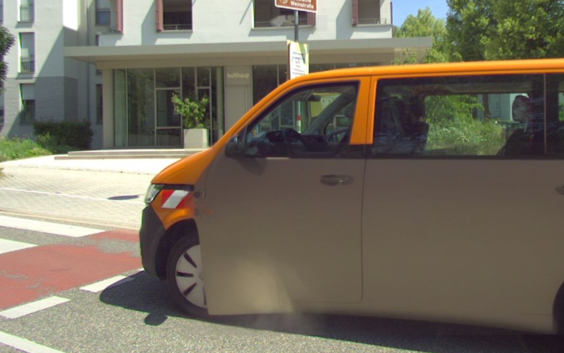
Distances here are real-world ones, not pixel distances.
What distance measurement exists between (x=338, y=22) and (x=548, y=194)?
2053 cm

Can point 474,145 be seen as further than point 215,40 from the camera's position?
No

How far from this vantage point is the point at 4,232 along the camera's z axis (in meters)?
8.10

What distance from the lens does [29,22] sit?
3186 centimetres

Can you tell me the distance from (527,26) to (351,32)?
29.7 feet

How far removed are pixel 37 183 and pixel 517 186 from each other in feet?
43.7

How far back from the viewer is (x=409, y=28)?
196ft

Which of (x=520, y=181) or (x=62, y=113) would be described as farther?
(x=62, y=113)

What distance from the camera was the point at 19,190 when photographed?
12.9m

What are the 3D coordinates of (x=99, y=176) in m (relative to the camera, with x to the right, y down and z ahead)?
(-5.17, -0.03, 16.02)

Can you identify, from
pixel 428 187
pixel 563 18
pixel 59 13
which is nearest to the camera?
pixel 428 187

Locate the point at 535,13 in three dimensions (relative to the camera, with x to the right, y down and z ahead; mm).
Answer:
(12781, -7903, 25052)

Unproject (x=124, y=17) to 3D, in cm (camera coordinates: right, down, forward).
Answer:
(-689, -684, 2397)

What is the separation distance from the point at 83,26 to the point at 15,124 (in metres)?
6.71

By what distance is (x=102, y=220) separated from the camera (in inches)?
350

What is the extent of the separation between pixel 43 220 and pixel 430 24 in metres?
57.2

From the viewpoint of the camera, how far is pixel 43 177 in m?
15.8

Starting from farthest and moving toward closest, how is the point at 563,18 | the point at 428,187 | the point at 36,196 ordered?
the point at 563,18 → the point at 36,196 → the point at 428,187

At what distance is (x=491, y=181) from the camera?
10.6 ft

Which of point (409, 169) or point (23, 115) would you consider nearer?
point (409, 169)

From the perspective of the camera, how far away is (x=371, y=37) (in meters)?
22.3

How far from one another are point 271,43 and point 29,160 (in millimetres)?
10729

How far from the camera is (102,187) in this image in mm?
13251
